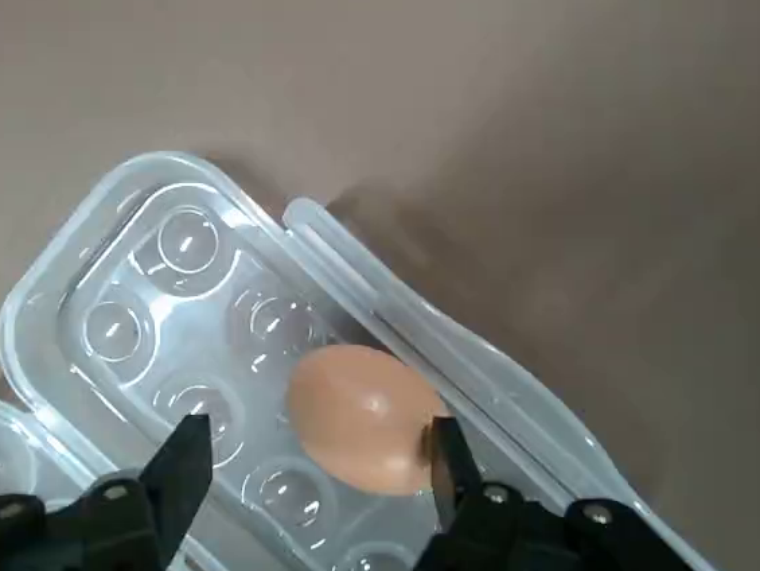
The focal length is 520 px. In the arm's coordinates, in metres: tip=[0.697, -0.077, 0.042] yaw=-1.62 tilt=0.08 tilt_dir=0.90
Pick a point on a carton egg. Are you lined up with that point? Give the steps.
Carton egg: pixel (362, 419)
Spot straight below the gripper: (326, 425)
Error right in the image ~ 0.011 m
Error up in the image ~ 0.003 m
Image right, in the arm's axes = (cos(yaw), sin(yaw)) = (cos(-1.62), sin(-1.62)) = (-0.049, -0.999)
Image up, in the arm's axes = (-sin(yaw), cos(yaw)) = (0.999, -0.049)
Move = error right * image right + error up * image up = 0.011 * (-0.049, -0.999) + 0.003 * (0.999, -0.049) = (0.002, -0.011) m
Goal = tip + move = (0.697, -0.077) + (0.002, -0.011) = (0.699, -0.088) m
Distance to move = sqrt(0.002**2 + (-0.011)**2) = 0.011 m
Lined up (within 0.02 m)? 0.011 < 0.02, so yes
